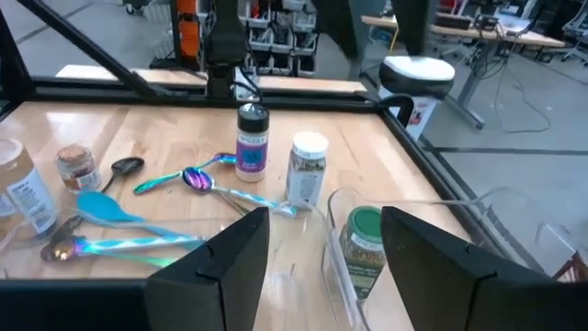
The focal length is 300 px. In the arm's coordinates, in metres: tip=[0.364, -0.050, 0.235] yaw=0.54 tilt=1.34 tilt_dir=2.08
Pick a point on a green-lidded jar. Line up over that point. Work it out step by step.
Green-lidded jar: pixel (362, 250)
Where the gripper would land: below the picture
Gap right in the picture ≈ 0.065 m
Gap up in the picture ≈ 0.101 m
Picture right, in the arm's axes = (cos(yaw), sin(yaw)) = (cos(0.54), sin(0.54)) = (0.858, 0.514)
Picture up, in the arm's axes = (-sin(yaw), cos(yaw)) = (-0.514, 0.858)
Move = gap right × picture right + gap up × picture up = 0.065 × (0.858, 0.514) + 0.101 × (-0.514, 0.858) = (0.004, 0.120) m
Target = tip + move = (0.364, -0.050) + (0.004, 0.120) = (0.368, 0.070) m
Length of the move = √(0.004² + 0.120²) = 0.120 m
Lined up before the move (within 0.02 m)? 0.120 ≥ 0.02, so no
